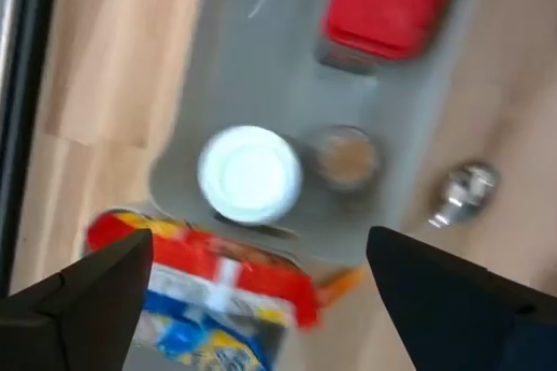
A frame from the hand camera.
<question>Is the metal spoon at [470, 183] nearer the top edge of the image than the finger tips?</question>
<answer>Yes.</answer>
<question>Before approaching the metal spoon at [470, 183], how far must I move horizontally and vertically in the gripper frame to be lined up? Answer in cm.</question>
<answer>Move the gripper 15.9 cm right and 2.9 cm down.</answer>
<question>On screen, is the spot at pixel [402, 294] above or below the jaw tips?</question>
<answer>In the image, the spot at pixel [402, 294] is below the jaw tips.</answer>
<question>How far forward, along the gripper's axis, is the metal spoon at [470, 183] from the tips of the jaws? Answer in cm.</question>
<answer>Around 13.1 cm to go.</answer>
